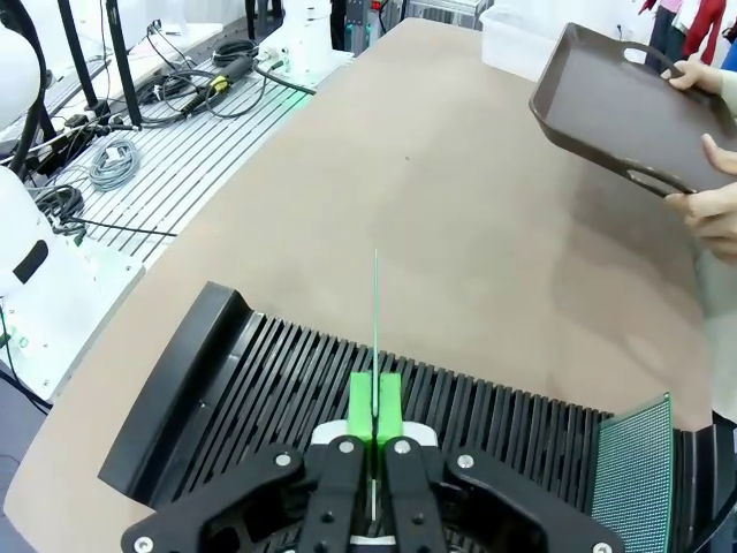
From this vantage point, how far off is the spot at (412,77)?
651 millimetres
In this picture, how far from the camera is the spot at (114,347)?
329 millimetres
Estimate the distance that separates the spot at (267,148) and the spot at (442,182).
231 millimetres
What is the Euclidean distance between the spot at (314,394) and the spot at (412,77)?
579 millimetres
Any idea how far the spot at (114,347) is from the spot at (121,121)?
676 millimetres
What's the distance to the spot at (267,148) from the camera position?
510 millimetres
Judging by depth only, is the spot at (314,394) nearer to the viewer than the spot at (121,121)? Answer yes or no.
Yes
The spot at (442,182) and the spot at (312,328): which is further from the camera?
The spot at (442,182)
